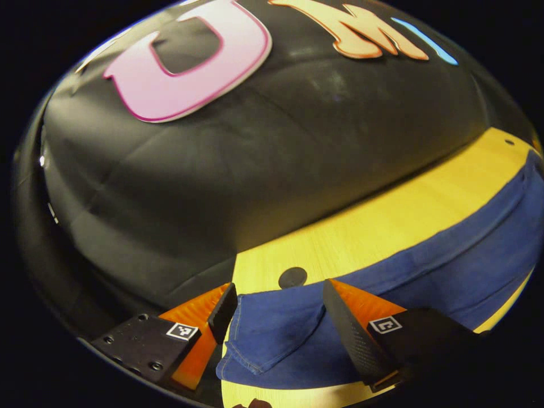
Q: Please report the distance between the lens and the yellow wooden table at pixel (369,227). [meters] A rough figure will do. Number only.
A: 0.30
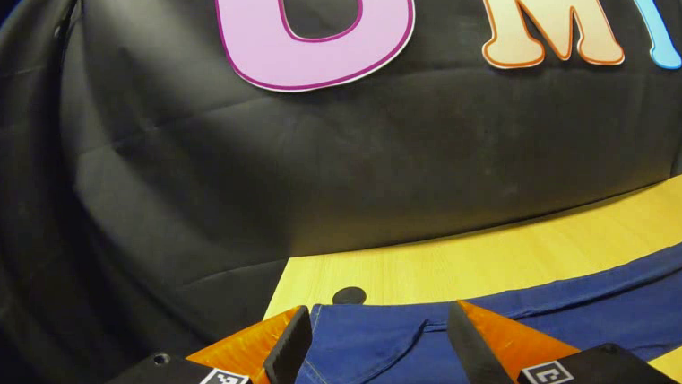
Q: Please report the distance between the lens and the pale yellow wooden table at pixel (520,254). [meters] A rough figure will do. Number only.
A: 0.42
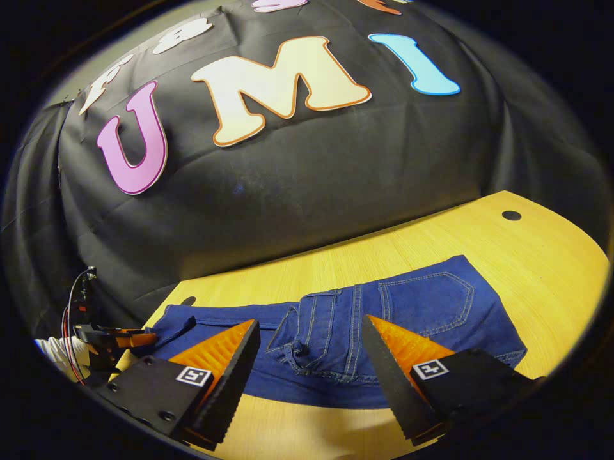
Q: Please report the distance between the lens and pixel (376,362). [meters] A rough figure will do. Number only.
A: 0.09
